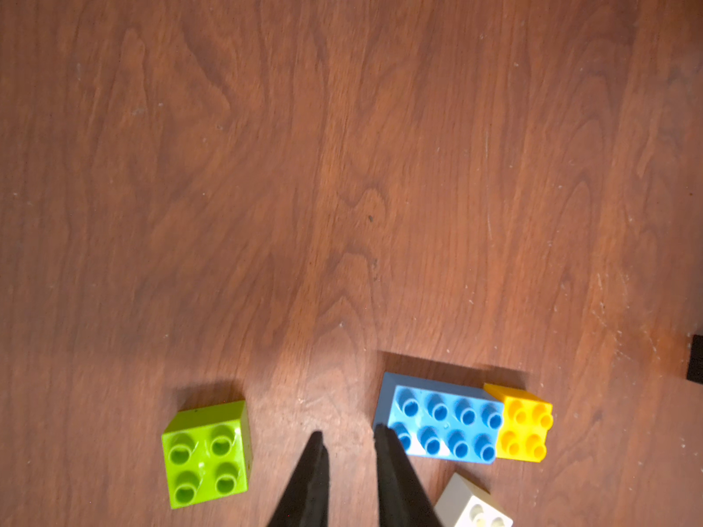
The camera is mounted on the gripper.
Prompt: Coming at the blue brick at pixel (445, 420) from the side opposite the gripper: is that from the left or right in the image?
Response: right

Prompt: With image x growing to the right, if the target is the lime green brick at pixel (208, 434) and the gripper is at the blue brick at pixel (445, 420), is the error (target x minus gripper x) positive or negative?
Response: negative

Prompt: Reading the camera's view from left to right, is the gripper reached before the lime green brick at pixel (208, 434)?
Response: no

